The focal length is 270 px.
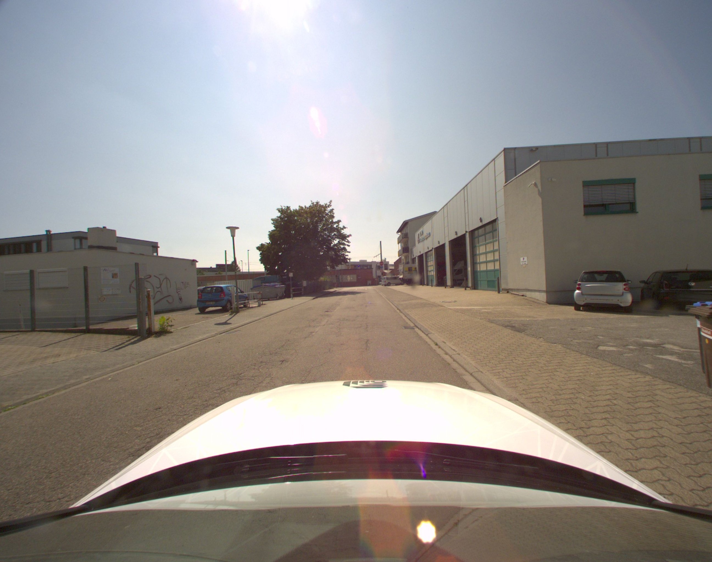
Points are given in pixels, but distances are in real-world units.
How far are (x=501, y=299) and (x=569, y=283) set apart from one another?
2.99 meters

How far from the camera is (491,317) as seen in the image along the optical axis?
8.69 meters

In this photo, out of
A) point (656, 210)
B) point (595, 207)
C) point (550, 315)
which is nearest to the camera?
point (550, 315)

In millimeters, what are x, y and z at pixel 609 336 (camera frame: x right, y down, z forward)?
(5246, 1194, 5623)

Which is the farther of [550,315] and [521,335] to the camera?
[550,315]

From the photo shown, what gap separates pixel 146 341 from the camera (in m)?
7.98

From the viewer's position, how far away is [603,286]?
9.58m

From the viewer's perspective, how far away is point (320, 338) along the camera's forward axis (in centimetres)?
709

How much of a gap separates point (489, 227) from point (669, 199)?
328 inches

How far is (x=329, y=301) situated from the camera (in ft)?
66.3

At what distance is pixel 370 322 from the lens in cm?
967

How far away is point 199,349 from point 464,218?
71.0 feet

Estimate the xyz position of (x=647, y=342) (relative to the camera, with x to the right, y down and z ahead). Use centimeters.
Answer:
(552, 120, 514)

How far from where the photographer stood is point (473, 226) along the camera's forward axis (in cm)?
2047

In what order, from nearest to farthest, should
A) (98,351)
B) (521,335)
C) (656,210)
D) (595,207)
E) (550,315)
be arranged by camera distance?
(521,335), (98,351), (550,315), (656,210), (595,207)

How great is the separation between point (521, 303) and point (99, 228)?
20937 mm

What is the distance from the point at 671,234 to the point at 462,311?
11361mm

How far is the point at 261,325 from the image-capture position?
1023cm

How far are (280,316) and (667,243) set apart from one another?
729 inches

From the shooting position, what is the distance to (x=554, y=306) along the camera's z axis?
11735mm

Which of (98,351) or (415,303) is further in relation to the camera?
(415,303)

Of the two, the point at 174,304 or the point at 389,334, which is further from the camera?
the point at 174,304

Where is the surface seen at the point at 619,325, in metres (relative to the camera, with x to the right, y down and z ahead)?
(6.63, 1.18, 6.82)
